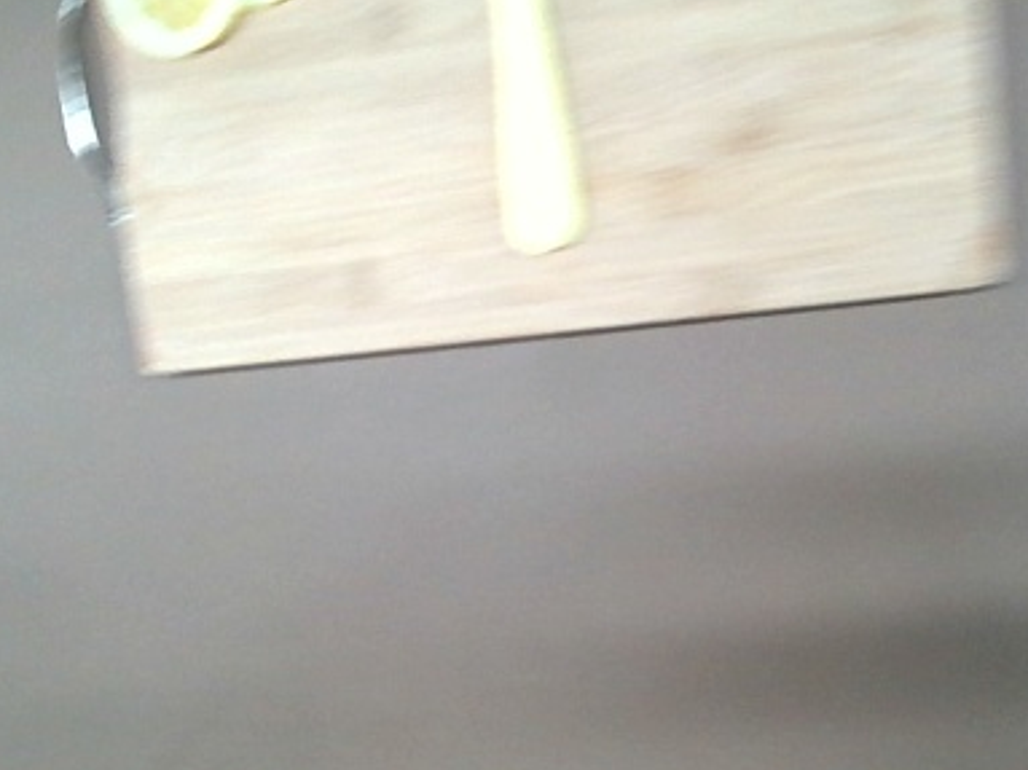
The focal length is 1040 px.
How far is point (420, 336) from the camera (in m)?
0.401
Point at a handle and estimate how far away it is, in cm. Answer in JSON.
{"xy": [540, 186], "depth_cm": 38.3}
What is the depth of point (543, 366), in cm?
41.1
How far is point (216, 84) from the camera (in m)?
0.400
